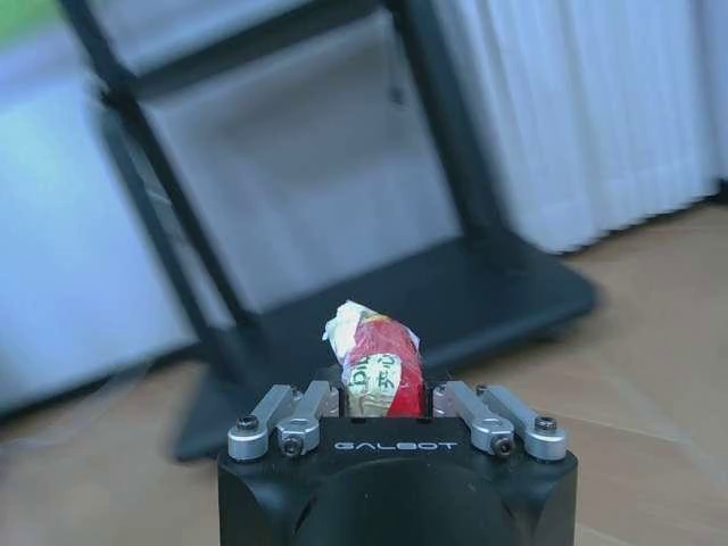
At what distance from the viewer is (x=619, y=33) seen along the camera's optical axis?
2.508 ft

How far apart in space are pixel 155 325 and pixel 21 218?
369 millimetres

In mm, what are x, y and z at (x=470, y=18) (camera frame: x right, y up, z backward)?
(192, 447, -761)

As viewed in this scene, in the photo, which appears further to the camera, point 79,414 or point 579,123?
point 79,414

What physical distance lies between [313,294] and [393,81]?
48.6 cm

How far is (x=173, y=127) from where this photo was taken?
3.026ft

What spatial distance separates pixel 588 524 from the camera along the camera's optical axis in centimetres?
44.4

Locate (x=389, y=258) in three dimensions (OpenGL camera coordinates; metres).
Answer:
(0.072, 0.044, -1.050)

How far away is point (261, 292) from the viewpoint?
3.500 ft

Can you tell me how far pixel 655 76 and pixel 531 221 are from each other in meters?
0.326

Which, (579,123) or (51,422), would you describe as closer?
(579,123)

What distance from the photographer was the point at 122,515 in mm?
709

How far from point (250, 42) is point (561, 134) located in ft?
1.869

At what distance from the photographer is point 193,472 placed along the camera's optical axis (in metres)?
0.740

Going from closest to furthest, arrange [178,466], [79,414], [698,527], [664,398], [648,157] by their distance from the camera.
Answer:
[698,527], [664,398], [178,466], [648,157], [79,414]

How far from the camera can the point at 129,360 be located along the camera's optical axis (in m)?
1.118

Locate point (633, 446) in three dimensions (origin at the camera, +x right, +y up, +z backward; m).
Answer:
(0.312, -0.192, -0.503)

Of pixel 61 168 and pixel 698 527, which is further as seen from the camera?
pixel 61 168

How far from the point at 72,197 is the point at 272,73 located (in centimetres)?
51.5

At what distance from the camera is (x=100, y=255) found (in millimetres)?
1016

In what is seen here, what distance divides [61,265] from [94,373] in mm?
293

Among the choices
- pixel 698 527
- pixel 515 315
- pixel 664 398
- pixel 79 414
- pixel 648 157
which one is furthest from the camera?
pixel 79 414

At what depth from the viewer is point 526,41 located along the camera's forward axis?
0.762m
